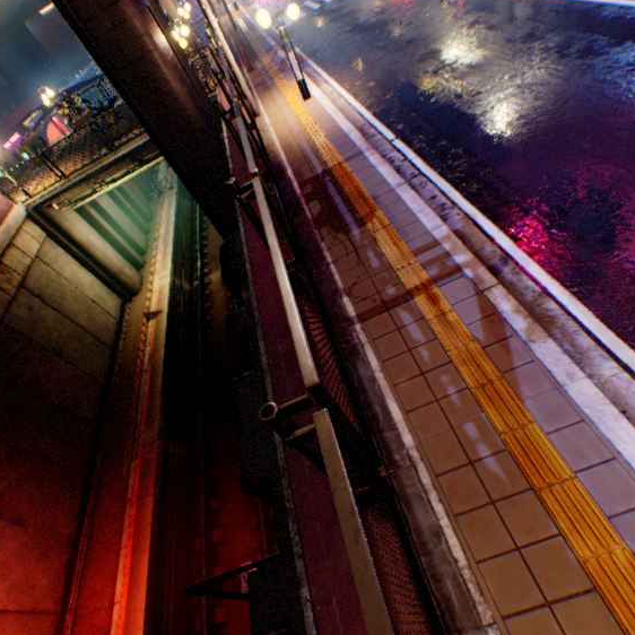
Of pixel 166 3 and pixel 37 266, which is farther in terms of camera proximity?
pixel 166 3

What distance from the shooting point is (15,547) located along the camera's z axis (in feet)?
31.2

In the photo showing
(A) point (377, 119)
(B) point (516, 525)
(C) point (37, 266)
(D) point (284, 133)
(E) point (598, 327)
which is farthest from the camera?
(C) point (37, 266)

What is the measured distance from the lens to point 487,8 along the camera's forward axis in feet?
33.1

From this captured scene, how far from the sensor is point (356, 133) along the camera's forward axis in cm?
801

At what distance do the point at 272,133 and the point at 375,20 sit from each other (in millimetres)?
7367

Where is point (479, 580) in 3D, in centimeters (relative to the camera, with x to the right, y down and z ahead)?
(122, 199, 267)

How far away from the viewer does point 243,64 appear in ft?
53.2

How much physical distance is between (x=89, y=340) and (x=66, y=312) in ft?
4.86

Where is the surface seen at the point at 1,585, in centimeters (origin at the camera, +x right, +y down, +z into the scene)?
(-807, 687, 884)

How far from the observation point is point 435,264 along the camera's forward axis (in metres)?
4.81

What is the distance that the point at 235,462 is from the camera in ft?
40.9

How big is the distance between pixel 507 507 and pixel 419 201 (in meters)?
4.40

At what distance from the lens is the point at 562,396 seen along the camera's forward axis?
3264mm

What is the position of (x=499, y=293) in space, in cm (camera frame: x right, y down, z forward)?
(208, -27, 418)

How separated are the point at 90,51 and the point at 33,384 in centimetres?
1058

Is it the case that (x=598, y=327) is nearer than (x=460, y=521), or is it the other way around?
(x=460, y=521)

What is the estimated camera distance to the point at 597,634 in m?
2.29

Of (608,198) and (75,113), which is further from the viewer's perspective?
(75,113)

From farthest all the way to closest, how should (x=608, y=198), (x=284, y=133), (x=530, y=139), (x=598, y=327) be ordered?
(x=284, y=133)
(x=530, y=139)
(x=608, y=198)
(x=598, y=327)

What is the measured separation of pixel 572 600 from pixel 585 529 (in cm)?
49

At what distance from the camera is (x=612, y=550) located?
8.24 ft

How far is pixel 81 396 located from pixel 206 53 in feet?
62.4
